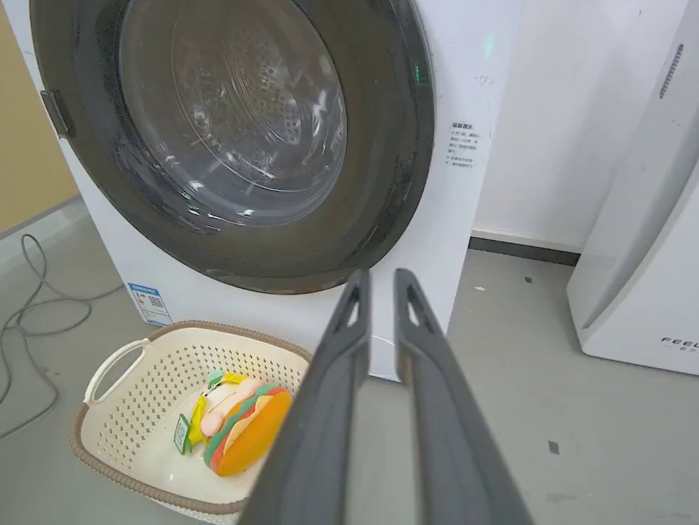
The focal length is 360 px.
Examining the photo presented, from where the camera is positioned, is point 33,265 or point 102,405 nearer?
point 102,405

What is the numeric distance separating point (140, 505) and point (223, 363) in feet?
0.737

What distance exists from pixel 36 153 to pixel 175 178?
0.798m

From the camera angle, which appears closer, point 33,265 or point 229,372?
point 229,372

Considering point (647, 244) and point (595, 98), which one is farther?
point (595, 98)

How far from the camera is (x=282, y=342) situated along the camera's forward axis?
569mm

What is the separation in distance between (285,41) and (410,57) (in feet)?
0.540

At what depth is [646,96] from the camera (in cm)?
67.9

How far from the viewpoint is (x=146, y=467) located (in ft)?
1.837

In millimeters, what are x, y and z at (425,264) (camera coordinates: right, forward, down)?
(102, 473, 2)

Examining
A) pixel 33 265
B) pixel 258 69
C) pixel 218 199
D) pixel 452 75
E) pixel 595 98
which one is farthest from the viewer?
pixel 33 265

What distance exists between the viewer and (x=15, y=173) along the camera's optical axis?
982mm

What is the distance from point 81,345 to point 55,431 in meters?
0.199

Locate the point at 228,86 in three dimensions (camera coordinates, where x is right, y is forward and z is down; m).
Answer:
(-0.152, 0.458, -0.222)

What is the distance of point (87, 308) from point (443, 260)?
2.746 ft

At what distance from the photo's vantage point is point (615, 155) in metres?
0.761

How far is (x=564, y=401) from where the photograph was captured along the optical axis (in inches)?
25.14

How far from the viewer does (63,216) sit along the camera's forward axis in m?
1.139

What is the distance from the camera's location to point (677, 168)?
47.8cm

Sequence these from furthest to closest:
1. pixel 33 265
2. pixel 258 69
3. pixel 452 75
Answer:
pixel 33 265 > pixel 258 69 > pixel 452 75

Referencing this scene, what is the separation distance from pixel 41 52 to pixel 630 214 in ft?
2.890

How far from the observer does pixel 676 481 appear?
20.28 inches

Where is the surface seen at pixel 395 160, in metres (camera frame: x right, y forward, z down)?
(0.048, 0.368, -0.106)
